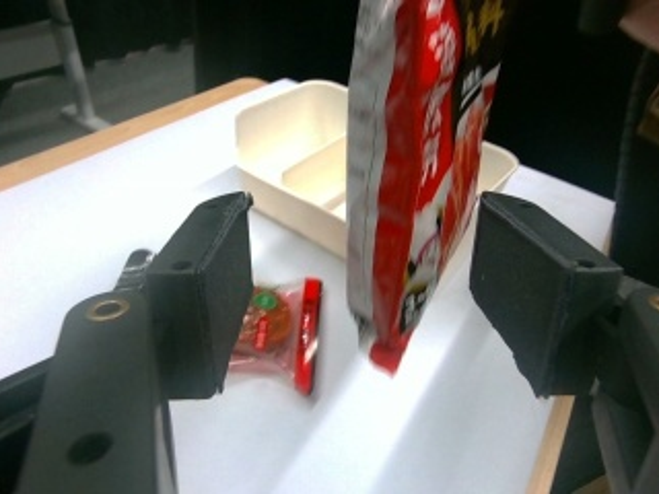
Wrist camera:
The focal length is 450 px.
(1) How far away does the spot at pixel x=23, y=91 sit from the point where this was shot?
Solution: It's roughly 201 centimeters from the lens.
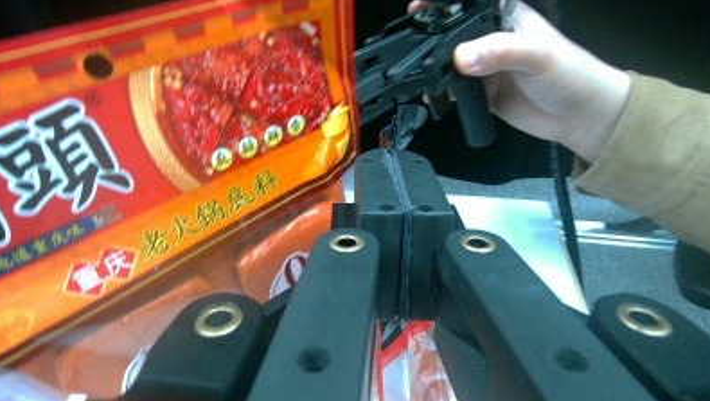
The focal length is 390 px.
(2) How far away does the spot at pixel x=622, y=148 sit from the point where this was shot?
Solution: It's roughly 26 centimeters from the lens.
